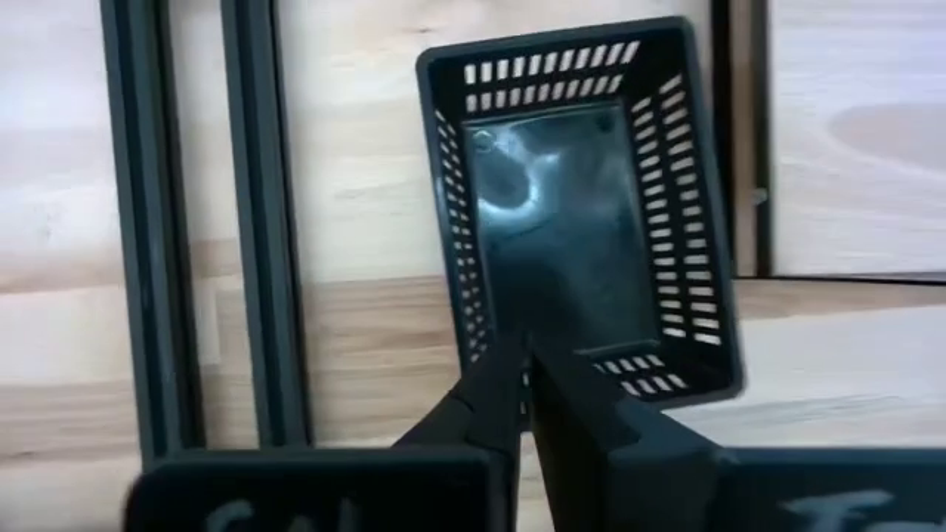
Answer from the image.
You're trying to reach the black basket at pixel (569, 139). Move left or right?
right
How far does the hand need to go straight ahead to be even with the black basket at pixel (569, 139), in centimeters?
~15.4 cm
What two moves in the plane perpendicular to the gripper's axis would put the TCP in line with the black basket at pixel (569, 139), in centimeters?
3.6 cm right, 3.6 cm up
